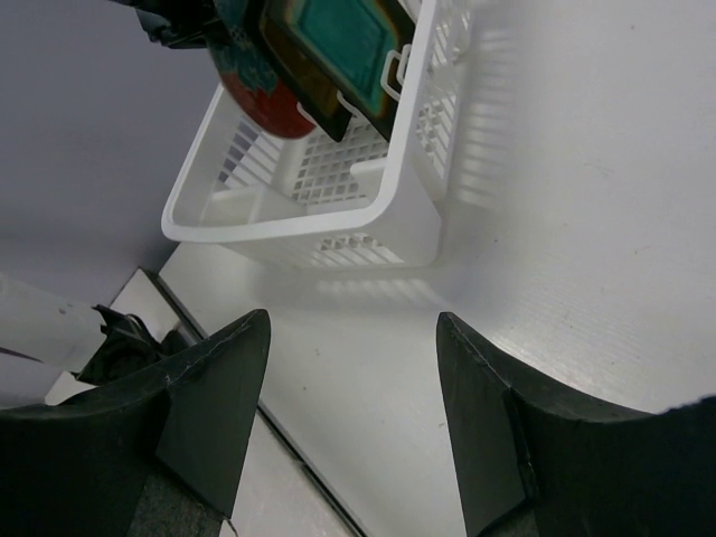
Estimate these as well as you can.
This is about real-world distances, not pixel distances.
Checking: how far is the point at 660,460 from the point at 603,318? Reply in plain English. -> The point at 603,318 lies at a distance from the point at 660,460 of about 345 mm.
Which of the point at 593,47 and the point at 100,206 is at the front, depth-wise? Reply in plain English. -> Comparing the point at 593,47 and the point at 100,206, the smaller distance from the camera belongs to the point at 593,47.
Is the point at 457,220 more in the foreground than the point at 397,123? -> No
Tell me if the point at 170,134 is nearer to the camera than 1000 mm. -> Yes
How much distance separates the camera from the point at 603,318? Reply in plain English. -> From the look of it, the point at 603,318 is 345 mm from the camera.
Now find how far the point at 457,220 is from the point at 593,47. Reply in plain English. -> The real-world distance between the point at 593,47 and the point at 457,220 is approximately 237 mm.
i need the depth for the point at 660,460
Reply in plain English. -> From the viewpoint of this photo, the point at 660,460 is 40 mm away.
